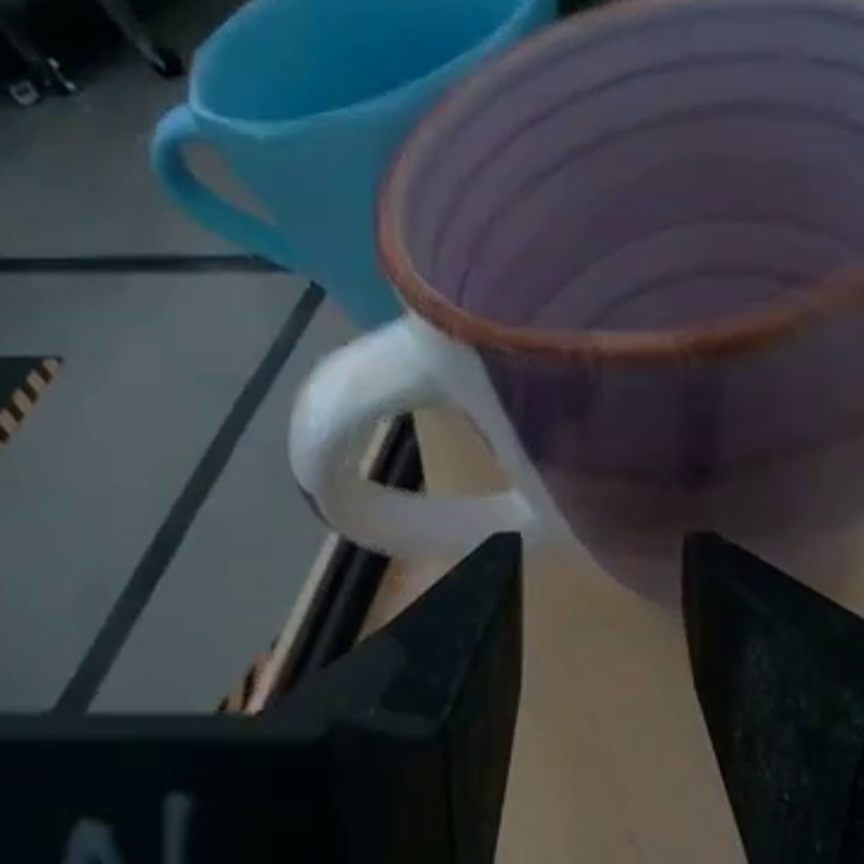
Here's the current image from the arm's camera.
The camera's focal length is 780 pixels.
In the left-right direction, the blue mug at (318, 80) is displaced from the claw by 0.074 m to the left.
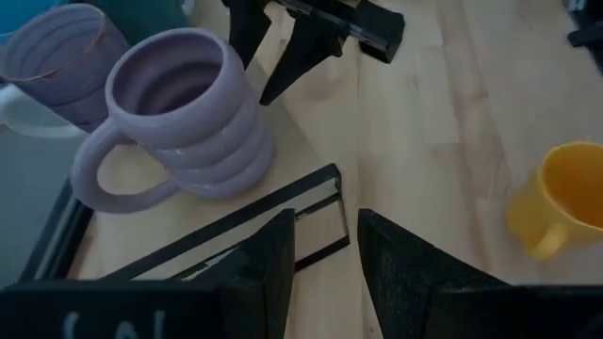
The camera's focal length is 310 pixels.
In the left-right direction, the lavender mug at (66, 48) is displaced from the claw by 0.203 m to the left.
